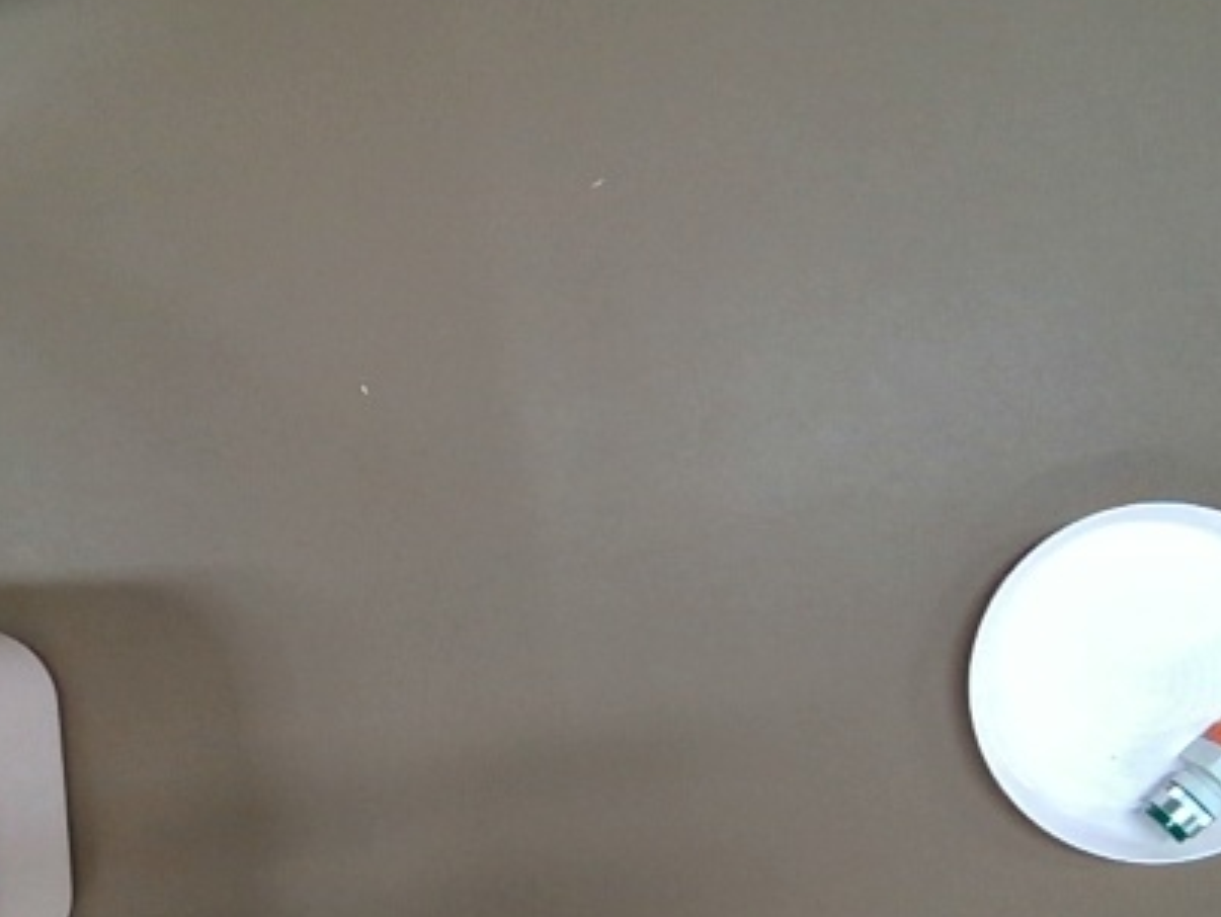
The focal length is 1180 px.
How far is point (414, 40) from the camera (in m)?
0.633
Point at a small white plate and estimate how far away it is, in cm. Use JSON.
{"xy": [1155, 617], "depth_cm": 60.3}
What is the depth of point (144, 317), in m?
0.663
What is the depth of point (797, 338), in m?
0.621
